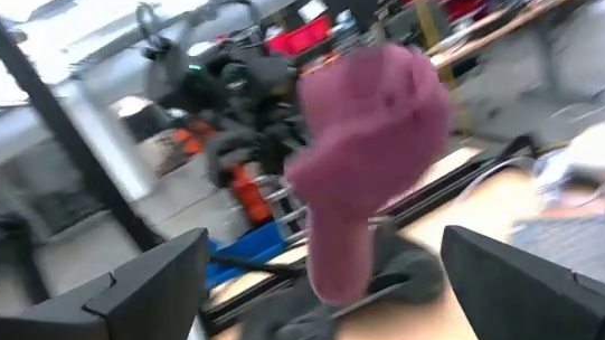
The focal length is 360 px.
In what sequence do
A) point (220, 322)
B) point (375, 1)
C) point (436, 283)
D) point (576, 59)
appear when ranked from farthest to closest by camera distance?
point (375, 1), point (576, 59), point (220, 322), point (436, 283)

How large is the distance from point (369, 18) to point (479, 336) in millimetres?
5358

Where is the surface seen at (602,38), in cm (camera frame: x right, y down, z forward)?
(281.2, -123.3, 349.0)

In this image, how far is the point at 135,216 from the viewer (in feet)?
2.16

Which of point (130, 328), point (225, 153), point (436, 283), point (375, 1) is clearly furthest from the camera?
point (375, 1)

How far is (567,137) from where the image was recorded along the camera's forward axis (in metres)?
2.37

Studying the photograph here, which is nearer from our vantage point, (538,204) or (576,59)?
(538,204)

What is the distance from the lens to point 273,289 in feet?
2.51

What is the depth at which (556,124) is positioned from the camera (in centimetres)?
255.6

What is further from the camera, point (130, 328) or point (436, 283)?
point (436, 283)

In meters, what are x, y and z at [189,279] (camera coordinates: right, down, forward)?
(-0.028, 0.027, 0.088)

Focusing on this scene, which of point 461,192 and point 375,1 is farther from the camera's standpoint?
point 375,1

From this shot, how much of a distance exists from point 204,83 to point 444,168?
27.39 inches

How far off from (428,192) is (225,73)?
0.58 metres

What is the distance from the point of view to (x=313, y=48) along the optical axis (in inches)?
90.93

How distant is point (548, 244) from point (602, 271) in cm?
5.4

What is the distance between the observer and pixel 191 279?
0.294 feet

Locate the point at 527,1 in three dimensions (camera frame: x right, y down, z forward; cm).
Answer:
(159.0, -119.2, 261.6)

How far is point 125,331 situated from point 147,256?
0.83 inches

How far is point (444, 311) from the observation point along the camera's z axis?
1.734 ft

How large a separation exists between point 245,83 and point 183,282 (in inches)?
13.18

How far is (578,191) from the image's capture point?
0.61 metres

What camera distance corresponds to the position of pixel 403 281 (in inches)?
21.94
